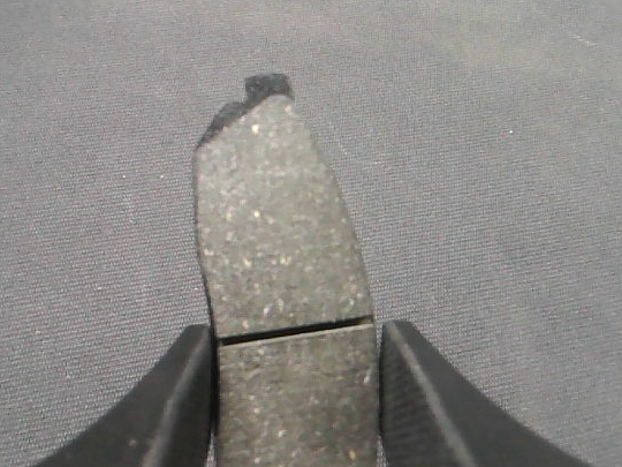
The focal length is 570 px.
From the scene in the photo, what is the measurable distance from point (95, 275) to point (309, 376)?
0.205 meters

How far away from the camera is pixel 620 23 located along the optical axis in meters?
0.405

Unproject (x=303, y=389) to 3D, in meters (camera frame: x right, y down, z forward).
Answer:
(-0.001, 0.030, 0.109)

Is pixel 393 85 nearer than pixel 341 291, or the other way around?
pixel 341 291

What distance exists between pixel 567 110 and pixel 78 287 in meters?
0.309

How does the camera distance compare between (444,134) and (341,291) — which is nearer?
(341,291)

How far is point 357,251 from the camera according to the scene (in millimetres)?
117

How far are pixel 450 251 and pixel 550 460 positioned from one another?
24.1 cm

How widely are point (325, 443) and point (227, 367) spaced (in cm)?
2.4

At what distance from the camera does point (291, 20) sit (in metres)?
0.373

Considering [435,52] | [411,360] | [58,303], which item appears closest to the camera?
[411,360]

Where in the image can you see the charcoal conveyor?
(518,141)

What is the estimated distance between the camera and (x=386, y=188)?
32.3 centimetres

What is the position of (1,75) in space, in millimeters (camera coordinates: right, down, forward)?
(-182, -93, 332)

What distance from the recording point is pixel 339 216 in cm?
11.8

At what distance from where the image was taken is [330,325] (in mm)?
111

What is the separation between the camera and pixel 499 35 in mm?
389

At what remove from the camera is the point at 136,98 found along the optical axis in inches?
13.17
